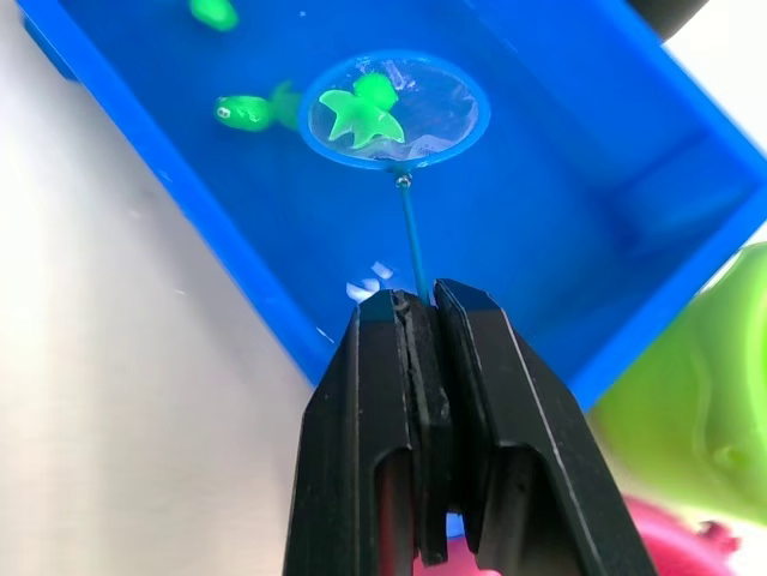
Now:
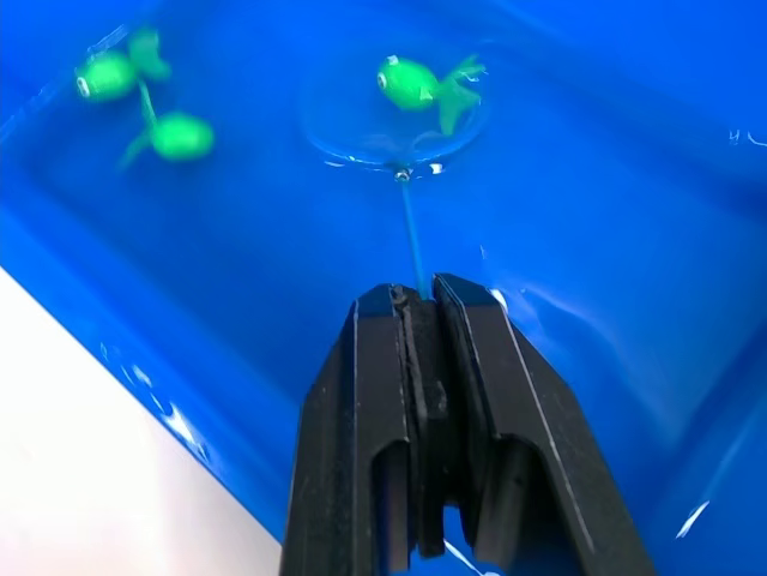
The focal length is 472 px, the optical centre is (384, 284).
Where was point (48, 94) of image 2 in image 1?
out of view
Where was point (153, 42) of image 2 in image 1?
out of view
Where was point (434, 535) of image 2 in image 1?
on the gripper
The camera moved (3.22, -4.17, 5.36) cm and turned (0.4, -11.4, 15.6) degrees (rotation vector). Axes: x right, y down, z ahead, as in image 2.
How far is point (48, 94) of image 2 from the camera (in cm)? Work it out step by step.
Match in image 1: out of view, so can't triangulate
Depth ≈ 17.6 cm
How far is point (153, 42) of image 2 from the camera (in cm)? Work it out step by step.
Match in image 1: out of view, so can't triangulate
Depth ≈ 18.2 cm
